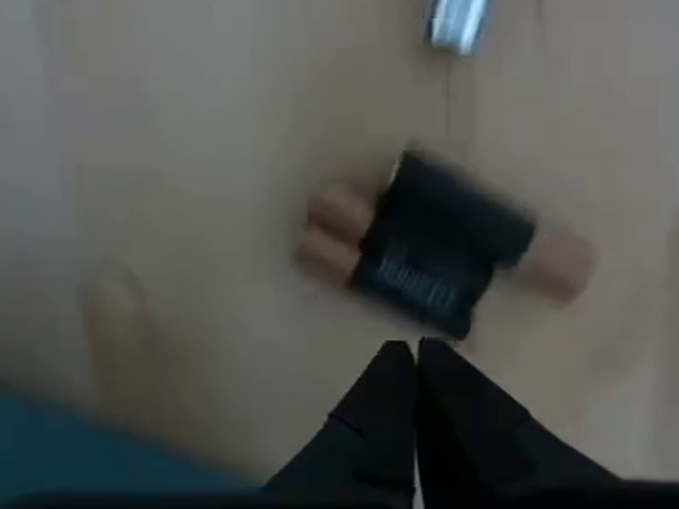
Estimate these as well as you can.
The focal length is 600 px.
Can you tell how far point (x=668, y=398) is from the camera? The camera is 149 mm from point (x=668, y=398).
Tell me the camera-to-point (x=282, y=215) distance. Depth: 136 mm.
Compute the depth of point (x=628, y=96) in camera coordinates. Depth: 132 mm.
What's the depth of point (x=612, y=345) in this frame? The depth is 146 mm.
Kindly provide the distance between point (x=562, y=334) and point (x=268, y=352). I get 72 mm.
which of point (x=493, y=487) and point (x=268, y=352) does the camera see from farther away The more distant is point (x=268, y=352).
